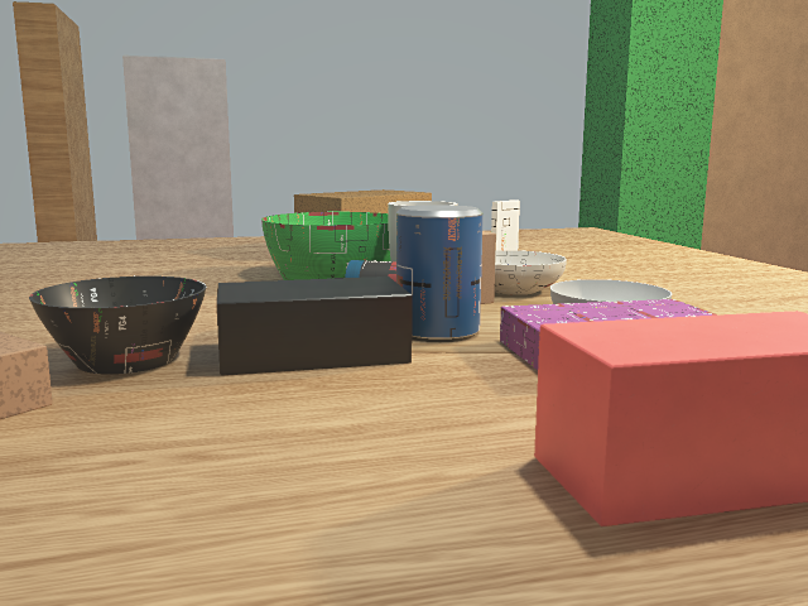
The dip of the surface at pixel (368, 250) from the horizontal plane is 74 degrees.
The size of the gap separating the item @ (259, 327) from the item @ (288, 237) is 8.1 inches.
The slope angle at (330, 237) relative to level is 82 degrees.
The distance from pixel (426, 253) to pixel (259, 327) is 6.0 inches.
